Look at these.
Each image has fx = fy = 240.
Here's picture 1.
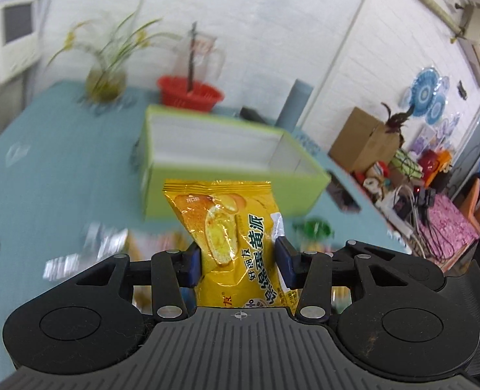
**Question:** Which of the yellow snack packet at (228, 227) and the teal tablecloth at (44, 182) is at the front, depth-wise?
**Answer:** The yellow snack packet.

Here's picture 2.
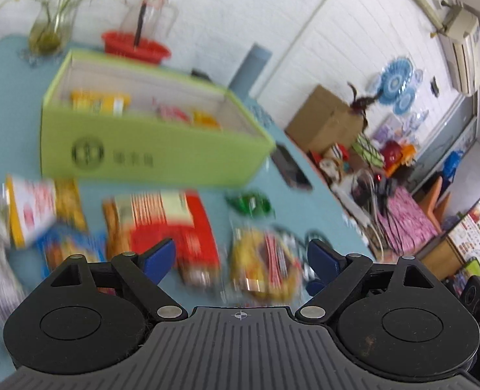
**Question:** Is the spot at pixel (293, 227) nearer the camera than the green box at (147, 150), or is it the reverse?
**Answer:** The green box at (147, 150).

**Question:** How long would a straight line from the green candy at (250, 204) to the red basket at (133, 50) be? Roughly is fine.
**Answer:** Approximately 401 millimeters.

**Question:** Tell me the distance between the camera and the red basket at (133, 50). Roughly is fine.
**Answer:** Approximately 404 millimeters.

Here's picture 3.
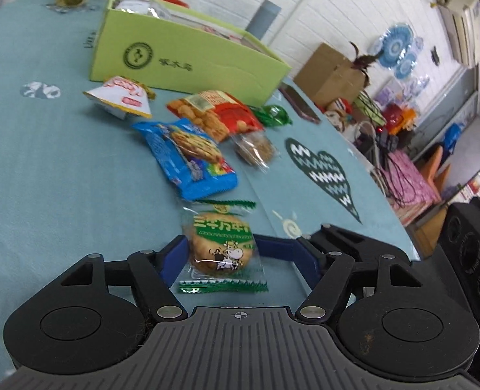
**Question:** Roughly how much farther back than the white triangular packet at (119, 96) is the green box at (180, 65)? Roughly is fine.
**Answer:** Approximately 74 millimeters.

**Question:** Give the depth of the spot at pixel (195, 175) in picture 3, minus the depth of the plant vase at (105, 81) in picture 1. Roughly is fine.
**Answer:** -275 millimeters.

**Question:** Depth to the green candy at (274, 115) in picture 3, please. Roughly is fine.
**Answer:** Approximately 346 millimeters.

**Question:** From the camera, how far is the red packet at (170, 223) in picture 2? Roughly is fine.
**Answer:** Approximately 210 millimeters.

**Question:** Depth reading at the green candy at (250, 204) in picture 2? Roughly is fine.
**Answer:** Approximately 312 millimeters.

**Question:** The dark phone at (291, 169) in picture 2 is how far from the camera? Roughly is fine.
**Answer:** Approximately 506 millimeters.

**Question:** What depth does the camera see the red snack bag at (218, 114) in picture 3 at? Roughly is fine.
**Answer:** Approximately 256 millimeters.

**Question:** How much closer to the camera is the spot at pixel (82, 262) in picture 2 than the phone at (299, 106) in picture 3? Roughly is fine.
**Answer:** 420 millimeters.

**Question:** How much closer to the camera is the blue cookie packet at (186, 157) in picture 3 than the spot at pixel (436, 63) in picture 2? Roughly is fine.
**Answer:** 771 millimeters.

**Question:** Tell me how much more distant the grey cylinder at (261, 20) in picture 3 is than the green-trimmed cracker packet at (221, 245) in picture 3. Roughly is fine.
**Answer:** Approximately 395 millimeters.

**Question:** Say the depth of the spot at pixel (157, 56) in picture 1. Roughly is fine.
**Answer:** Approximately 583 millimeters.

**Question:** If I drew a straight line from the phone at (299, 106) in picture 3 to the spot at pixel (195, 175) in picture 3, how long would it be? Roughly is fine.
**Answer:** Approximately 399 millimeters.

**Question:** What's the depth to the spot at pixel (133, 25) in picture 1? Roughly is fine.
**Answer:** Approximately 494 millimeters.

